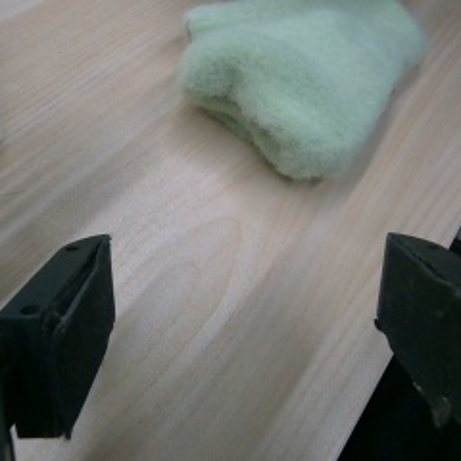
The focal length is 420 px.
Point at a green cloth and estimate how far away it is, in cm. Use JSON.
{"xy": [294, 64], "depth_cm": 13.5}
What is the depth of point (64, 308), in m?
0.070
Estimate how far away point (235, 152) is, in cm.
15.1
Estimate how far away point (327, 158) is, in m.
0.134
